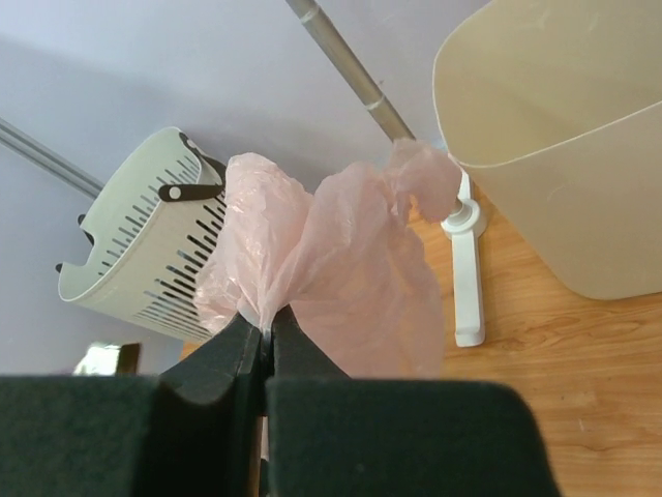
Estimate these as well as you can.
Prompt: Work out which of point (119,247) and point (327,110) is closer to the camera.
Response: point (327,110)

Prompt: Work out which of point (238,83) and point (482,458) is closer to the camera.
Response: point (482,458)

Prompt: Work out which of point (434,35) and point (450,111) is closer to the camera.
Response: point (450,111)

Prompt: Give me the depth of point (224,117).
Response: 30.1 inches

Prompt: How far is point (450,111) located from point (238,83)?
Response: 16.4 inches

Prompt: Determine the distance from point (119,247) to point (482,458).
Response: 37.3 inches

